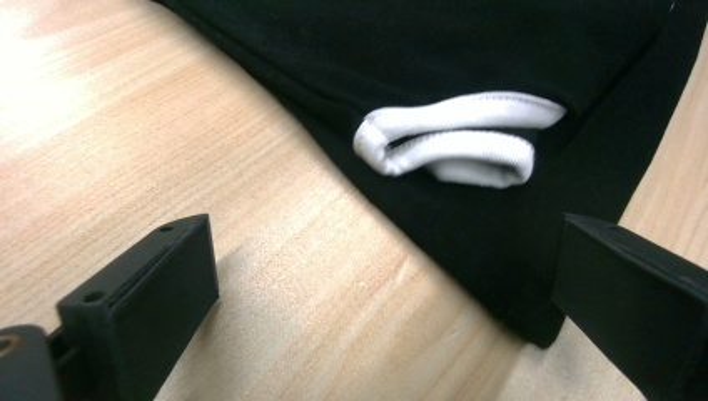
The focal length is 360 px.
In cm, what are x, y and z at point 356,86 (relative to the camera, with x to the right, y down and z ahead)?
(0.1, -4.0, 12.7)

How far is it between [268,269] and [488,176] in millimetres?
72

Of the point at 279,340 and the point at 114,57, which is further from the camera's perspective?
the point at 114,57

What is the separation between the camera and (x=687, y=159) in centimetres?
14.5

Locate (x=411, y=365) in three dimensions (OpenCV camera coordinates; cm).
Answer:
(1.6, 4.4, 9.8)

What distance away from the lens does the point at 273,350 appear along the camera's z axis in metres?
0.096

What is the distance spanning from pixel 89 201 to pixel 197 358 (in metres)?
0.061

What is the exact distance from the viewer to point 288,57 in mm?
133

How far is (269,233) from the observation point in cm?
11.3

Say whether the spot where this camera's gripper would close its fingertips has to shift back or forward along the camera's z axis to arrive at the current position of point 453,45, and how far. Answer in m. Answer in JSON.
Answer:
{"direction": "forward", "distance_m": 0.031}

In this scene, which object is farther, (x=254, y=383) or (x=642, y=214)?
(x=642, y=214)

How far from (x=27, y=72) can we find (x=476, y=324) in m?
0.179

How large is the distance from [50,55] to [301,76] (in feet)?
0.324

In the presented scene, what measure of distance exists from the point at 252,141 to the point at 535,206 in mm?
95

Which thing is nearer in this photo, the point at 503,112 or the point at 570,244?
the point at 570,244

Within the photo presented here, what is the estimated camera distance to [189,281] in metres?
0.075

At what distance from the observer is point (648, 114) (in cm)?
14.5

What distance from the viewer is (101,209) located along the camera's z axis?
0.110 m

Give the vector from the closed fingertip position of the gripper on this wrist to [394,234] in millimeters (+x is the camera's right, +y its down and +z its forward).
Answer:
(4, 3, 3)

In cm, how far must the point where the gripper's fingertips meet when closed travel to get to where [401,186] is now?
1.4

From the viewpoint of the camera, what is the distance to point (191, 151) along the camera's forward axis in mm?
124

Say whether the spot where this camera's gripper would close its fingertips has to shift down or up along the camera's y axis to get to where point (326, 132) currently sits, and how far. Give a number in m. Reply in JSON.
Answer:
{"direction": "up", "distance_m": 0.031}

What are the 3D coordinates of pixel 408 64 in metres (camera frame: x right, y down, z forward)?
(0.020, -0.052, 0.137)

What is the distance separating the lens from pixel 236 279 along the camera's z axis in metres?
0.104

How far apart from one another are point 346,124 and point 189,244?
0.210 ft
